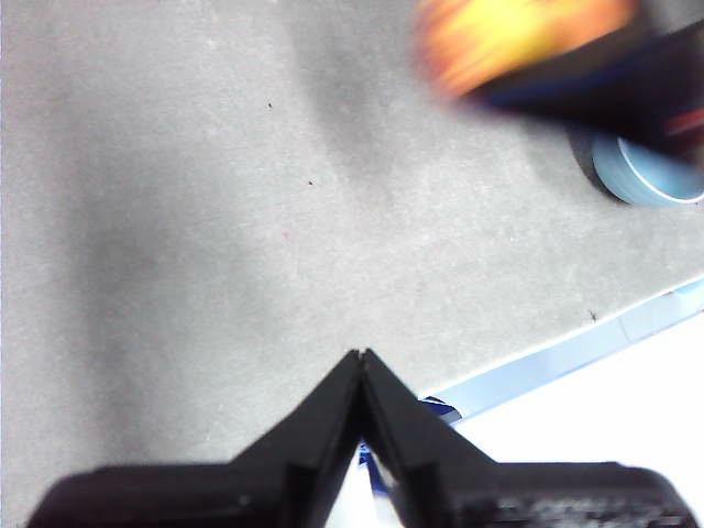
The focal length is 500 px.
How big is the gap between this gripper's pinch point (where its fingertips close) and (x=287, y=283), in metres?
0.249

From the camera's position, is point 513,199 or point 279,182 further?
point 513,199

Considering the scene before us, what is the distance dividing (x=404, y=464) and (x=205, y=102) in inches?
14.38

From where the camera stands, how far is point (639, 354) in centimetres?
45.3

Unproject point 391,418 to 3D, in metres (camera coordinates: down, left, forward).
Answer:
(0.028, -0.006, 0.091)

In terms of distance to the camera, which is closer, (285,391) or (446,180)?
(285,391)

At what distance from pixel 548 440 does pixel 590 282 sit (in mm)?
150

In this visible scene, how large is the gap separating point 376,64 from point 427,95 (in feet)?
0.174

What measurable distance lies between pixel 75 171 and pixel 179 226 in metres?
0.076

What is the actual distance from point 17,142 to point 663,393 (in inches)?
21.59

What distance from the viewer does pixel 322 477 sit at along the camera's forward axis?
7.7cm

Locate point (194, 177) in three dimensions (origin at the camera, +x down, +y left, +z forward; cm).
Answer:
(-6.3, 12.1, 36.4)

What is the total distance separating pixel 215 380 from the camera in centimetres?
33.2

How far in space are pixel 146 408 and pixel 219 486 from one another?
294mm

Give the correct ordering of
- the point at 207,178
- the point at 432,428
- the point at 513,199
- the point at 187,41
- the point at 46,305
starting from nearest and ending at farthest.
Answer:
the point at 432,428 → the point at 46,305 → the point at 207,178 → the point at 187,41 → the point at 513,199

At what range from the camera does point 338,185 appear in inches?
15.78

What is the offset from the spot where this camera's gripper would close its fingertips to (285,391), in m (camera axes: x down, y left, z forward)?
(0.058, 0.053, 0.221)

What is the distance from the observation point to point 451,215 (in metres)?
0.429

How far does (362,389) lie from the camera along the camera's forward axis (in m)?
0.108

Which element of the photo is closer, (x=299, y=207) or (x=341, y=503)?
(x=341, y=503)

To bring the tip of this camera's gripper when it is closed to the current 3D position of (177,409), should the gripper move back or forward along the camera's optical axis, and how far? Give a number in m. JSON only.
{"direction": "forward", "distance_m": 0.197}

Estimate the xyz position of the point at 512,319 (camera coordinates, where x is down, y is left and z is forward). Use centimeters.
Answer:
(4.6, -12.7, 41.9)

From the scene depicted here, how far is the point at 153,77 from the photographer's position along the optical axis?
0.374 metres

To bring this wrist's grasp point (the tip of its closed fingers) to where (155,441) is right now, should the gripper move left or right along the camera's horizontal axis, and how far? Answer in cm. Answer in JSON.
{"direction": "left", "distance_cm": 12.8}

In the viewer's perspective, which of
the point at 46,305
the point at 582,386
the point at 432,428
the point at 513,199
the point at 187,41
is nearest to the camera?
the point at 432,428

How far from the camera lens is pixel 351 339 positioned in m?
0.370

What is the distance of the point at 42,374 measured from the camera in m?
0.301
